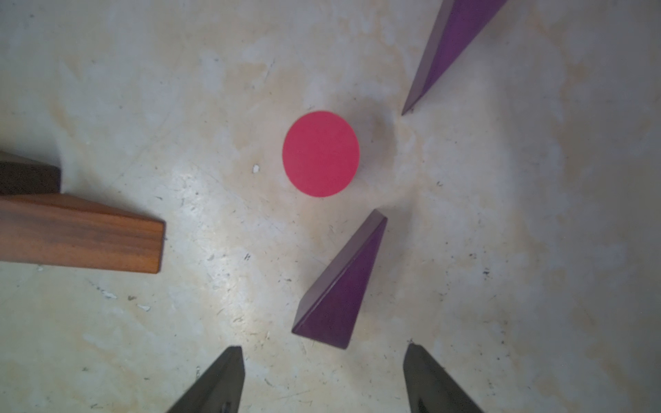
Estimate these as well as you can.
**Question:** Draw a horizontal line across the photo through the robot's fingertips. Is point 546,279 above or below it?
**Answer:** Point 546,279 appears above the robot's fingertips in the photo.

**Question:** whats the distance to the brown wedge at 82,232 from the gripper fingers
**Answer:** Distance is 13.6 centimeters.

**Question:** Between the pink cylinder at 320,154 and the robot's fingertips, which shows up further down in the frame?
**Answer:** The robot's fingertips are further down in the frame.

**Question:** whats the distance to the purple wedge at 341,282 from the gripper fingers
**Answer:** Distance is 2.7 centimeters.

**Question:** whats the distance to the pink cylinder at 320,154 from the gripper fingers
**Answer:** Distance is 7.5 centimeters.

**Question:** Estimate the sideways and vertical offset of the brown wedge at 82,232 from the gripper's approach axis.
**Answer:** Move 12.6 centimeters to the left and 2.9 centimeters up.

